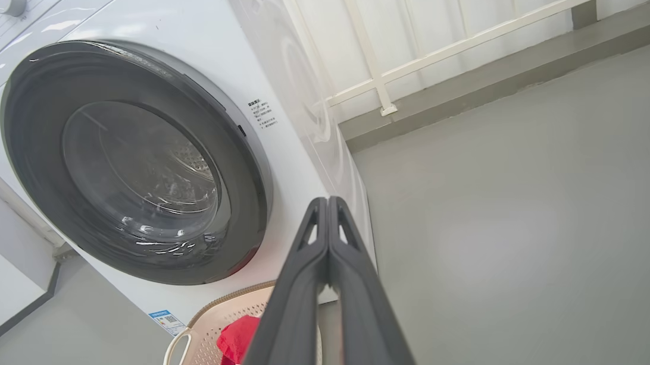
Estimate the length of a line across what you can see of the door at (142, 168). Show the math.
True span: about 44.9 cm
Opposite edges: (6, 91), (263, 236)
Span in the image = sqrt((263 - 6)^2 + (236 - 91)^2) = 295 px
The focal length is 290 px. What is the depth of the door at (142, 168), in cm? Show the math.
Depth = focal length * true span / span in the image = 290 * 44.9 / 295 = 44.1 cm
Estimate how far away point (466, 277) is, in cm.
55.5
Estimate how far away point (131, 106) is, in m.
0.473
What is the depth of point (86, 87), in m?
0.421
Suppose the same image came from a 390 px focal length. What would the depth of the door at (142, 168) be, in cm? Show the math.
Depth = focal length * true span / span in the image = 390 * 44.9 / 295 = 59.4 cm
